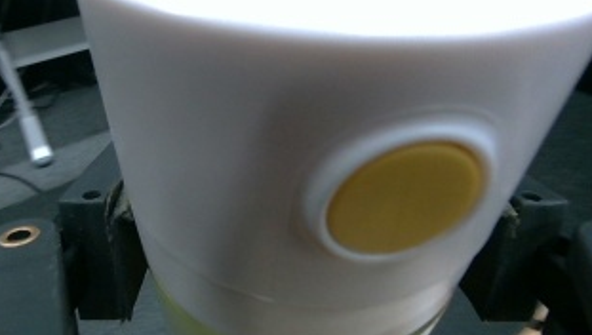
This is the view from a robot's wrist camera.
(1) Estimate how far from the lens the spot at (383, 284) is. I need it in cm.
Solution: 6.8
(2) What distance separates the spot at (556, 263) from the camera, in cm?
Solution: 8.0
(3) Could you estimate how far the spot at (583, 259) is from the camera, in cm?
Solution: 7.2
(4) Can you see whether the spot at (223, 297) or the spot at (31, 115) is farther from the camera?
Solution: spot at (31, 115)
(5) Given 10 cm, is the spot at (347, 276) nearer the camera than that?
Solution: Yep
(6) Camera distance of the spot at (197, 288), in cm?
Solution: 7.1
